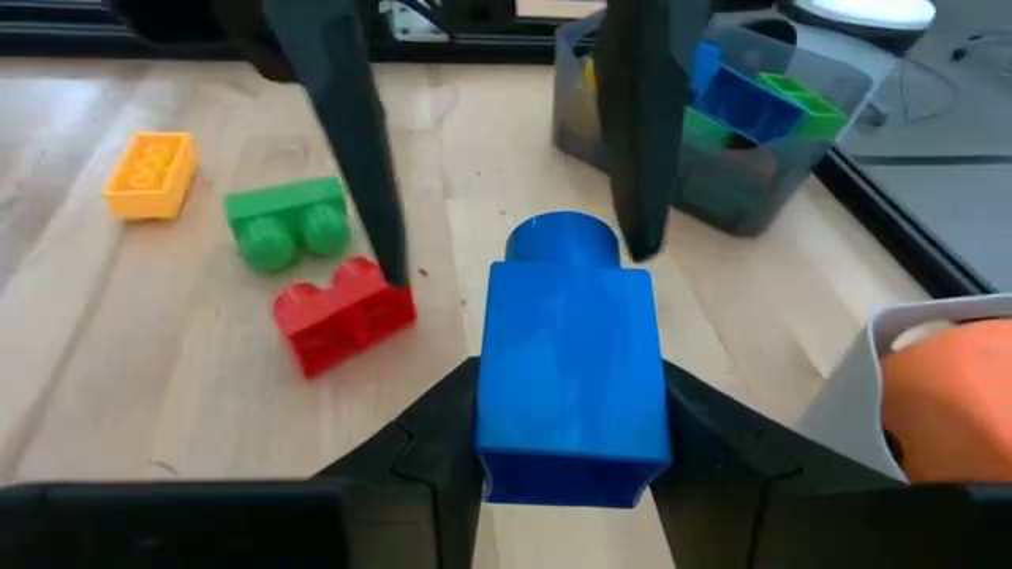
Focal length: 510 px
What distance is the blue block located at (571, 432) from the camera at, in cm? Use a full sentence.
The range from the camera to the blue block located at (571, 432) is 7.9 cm.
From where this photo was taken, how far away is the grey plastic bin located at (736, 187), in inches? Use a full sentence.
The camera is separated from the grey plastic bin located at (736, 187) by 13.0 in.
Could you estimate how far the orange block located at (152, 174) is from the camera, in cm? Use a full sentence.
The orange block located at (152, 174) has a depth from the camera of 30.3 cm.
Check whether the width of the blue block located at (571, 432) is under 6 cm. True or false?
True
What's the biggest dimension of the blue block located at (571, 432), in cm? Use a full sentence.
Measured along its longest side, the blue block located at (571, 432) is about 5.9 cm.
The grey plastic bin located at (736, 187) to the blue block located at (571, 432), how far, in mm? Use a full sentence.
Measured point to point, the grey plastic bin located at (736, 187) and the blue block located at (571, 432) are 298 mm apart.
